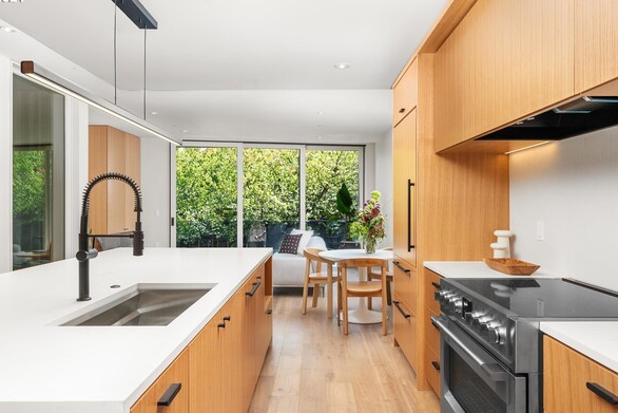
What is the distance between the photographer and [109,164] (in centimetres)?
635

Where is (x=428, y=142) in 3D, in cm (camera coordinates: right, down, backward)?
(79, -42, -270)

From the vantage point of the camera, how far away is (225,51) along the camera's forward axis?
311cm

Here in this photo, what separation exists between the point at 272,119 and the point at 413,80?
3466 millimetres

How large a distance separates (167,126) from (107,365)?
247 inches

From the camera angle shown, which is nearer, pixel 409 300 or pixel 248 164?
pixel 409 300

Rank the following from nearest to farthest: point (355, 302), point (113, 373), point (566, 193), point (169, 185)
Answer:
point (113, 373)
point (566, 193)
point (355, 302)
point (169, 185)

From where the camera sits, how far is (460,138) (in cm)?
223

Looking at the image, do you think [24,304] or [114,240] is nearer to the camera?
[24,304]

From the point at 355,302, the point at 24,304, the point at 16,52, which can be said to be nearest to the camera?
the point at 24,304

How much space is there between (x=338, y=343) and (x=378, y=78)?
7.90 ft

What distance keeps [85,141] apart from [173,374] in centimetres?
435

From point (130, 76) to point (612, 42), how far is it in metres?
3.65

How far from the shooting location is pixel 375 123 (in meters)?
6.18

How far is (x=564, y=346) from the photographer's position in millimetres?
1184

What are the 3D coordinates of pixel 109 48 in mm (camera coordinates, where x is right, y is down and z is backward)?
(-1474, -1166, -3082)

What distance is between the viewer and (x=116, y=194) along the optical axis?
671 centimetres

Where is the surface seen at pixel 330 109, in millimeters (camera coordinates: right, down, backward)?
(283, -1263, -5392)

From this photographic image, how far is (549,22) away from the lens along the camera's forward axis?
1.42 m

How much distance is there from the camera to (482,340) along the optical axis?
1.58 metres

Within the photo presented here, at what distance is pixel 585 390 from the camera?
108 centimetres

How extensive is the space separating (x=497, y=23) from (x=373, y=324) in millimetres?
3220

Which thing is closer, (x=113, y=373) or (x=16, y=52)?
(x=113, y=373)
